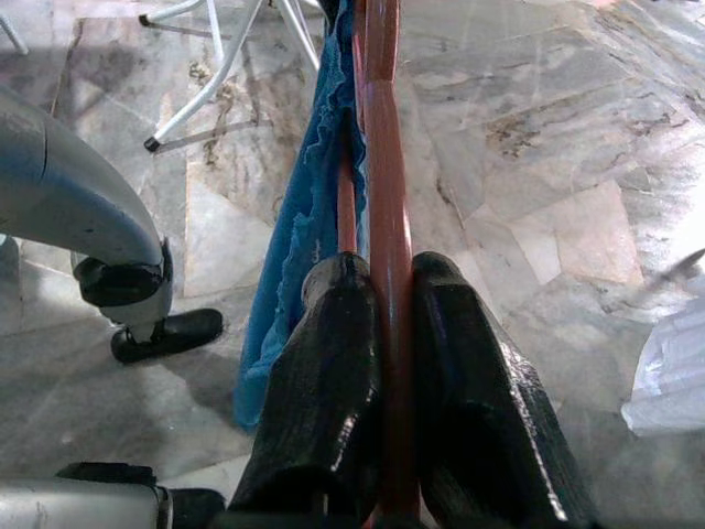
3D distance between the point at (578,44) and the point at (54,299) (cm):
157.5
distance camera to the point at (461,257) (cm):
93.4
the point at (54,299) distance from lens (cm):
78.0
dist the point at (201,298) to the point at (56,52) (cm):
78.4
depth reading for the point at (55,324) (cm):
75.8
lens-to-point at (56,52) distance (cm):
109.1
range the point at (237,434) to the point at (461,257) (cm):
54.8
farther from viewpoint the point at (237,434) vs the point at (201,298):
point at (201,298)
